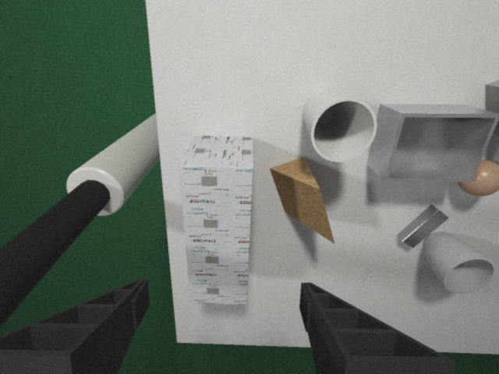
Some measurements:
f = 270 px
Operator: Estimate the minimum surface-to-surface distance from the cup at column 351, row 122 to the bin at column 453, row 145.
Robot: 0.055 metres
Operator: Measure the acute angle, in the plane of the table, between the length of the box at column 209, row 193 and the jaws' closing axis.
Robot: 89 degrees
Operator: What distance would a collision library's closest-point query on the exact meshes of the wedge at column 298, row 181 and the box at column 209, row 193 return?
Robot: 0.030 metres
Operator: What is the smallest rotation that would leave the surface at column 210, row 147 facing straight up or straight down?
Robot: 90 degrees
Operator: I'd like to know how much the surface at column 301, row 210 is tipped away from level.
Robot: 63 degrees
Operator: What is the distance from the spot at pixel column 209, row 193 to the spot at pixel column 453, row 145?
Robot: 0.374 metres
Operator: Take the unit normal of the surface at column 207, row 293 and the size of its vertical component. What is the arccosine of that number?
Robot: 0 degrees
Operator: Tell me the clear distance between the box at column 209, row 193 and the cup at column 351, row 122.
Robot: 0.071 metres
